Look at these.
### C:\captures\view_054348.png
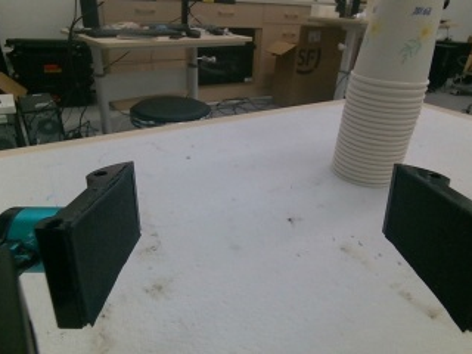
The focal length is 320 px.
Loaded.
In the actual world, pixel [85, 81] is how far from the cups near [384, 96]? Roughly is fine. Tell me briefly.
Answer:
They're about 2.41 meters apart.
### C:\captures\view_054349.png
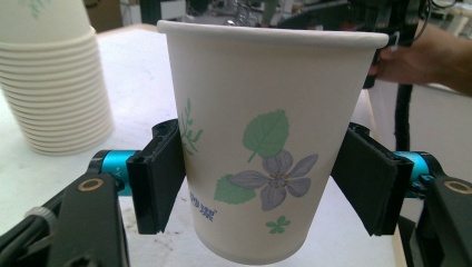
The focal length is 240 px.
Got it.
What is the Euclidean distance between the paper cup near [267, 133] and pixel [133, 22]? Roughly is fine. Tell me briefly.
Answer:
Just about 2.32 meters.
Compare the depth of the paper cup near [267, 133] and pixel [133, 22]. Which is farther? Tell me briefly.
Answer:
Farther: pixel [133, 22]
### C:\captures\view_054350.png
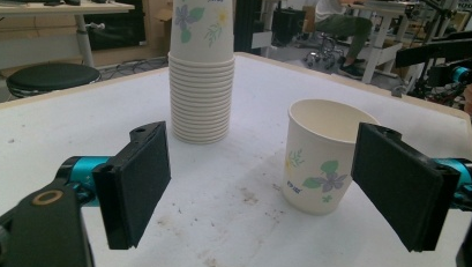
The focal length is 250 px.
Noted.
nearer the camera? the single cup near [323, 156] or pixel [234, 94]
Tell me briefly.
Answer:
Closer: the single cup near [323, 156]
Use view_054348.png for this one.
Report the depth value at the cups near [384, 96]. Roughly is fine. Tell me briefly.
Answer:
Roughly 0.29 meters from the viewpoint.
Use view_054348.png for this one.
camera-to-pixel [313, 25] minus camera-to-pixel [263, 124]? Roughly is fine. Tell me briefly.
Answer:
The gap is 1.92 meters.
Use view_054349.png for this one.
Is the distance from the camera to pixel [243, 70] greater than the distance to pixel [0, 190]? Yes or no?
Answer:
no
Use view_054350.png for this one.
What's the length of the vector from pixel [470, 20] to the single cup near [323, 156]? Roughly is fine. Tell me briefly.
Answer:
Looks like 5.62 meters.
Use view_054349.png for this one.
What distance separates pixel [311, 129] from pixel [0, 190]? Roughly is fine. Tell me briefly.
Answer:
Roughly 0.22 meters.
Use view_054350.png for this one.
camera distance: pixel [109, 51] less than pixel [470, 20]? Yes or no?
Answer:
yes
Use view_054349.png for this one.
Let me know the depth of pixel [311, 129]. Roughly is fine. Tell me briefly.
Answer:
Roughly 0.07 meters.
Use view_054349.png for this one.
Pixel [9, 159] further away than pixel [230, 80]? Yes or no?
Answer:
yes
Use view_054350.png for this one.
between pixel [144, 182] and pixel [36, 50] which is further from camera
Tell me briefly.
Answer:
Pixel [36, 50] is further away.
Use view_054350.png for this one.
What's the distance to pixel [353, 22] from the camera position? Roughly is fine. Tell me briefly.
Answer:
2.68 meters.
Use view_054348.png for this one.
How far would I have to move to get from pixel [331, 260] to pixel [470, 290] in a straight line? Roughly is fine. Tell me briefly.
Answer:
It's about 0.17 meters.
